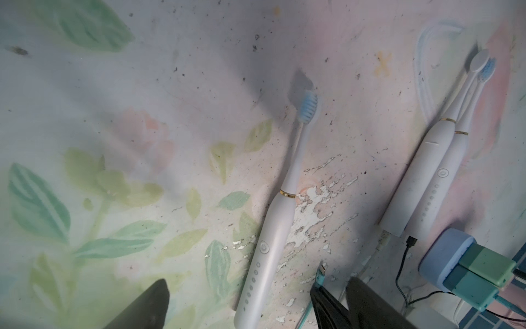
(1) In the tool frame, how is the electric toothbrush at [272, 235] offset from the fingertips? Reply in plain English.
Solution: Go 0.5 inches to the right, 1.0 inches down and 2.2 inches forward.
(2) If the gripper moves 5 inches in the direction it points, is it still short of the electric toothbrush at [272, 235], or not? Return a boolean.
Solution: False
